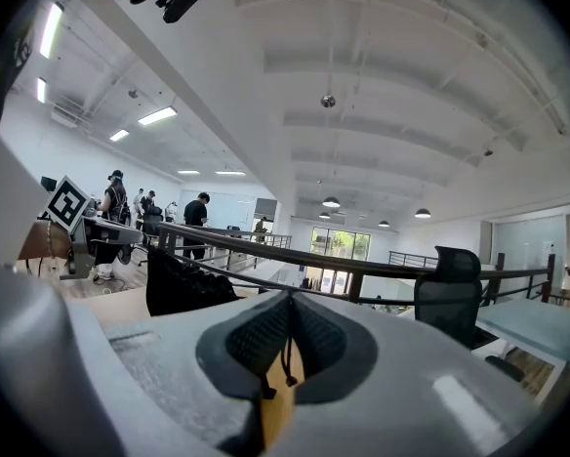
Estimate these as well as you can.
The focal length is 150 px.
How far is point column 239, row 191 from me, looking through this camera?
536 centimeters

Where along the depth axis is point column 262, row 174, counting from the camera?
282 centimeters

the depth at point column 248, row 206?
532 centimeters

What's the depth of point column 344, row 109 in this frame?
233 centimeters

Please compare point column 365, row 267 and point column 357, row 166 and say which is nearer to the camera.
Point column 365, row 267

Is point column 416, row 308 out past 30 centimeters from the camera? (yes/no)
Yes

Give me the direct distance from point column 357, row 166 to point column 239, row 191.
419 centimeters

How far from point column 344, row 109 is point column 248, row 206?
424 centimeters

